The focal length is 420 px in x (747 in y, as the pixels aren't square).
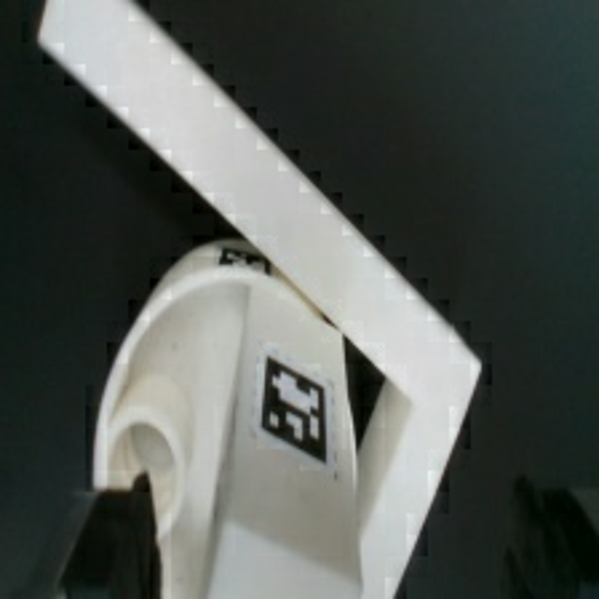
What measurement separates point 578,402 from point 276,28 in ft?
0.567

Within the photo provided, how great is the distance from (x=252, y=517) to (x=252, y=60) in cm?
10.9

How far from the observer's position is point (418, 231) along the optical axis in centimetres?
18.6

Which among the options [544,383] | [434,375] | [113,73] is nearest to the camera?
[113,73]

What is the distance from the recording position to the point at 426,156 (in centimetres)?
18.2

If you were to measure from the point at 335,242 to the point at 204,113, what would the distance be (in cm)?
5.3

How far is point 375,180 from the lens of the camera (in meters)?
0.182

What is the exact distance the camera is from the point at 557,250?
0.192 m

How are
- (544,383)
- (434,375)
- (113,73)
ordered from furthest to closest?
1. (544,383)
2. (434,375)
3. (113,73)

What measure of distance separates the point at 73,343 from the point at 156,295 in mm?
50

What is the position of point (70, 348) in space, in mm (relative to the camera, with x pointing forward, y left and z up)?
(181, 99, -13)

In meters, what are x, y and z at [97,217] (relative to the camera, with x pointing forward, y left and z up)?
(0.175, 0.085, 0.018)

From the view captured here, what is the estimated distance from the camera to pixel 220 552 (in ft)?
0.325

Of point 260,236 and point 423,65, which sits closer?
point 260,236

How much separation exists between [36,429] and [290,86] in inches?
5.41

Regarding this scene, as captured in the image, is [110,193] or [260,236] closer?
[260,236]

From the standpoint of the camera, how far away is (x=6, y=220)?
172 mm

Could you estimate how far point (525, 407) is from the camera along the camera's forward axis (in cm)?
20.2

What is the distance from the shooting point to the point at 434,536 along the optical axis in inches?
8.19

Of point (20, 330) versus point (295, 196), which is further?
point (20, 330)

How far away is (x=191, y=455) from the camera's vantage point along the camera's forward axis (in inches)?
7.05

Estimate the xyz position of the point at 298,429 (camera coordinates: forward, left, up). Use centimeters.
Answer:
(12.2, 0.2, -2.2)

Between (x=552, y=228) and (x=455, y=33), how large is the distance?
0.067 meters
